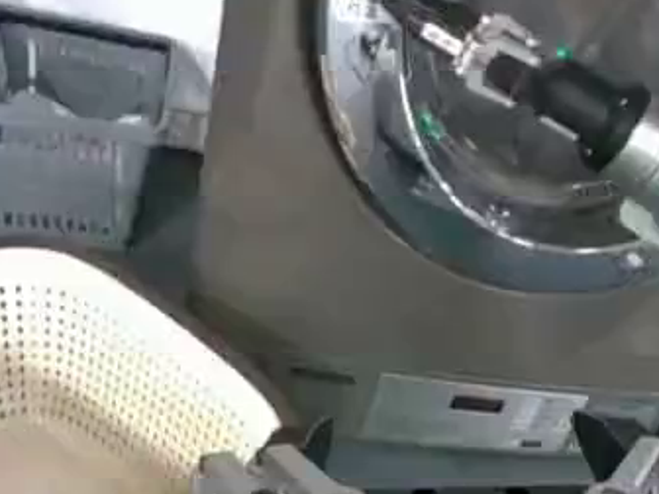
The spot at column 340, row 285 sits sixty-nine centimetres from the camera.
Of the spot at column 463, row 357 and the spot at column 463, row 28, the one sitting further away is the spot at column 463, row 357.
The depth at the spot at column 310, row 4 is fifty-five centimetres.
The spot at column 485, row 414 has a depth from the camera of seventy-nine centimetres.
Between the spot at column 446, row 146 and the spot at column 377, row 475, the greater distance from the camera belongs to the spot at column 377, row 475.
Taking depth into account, the spot at column 340, row 285 and the spot at column 463, row 357 are eighteen centimetres apart.
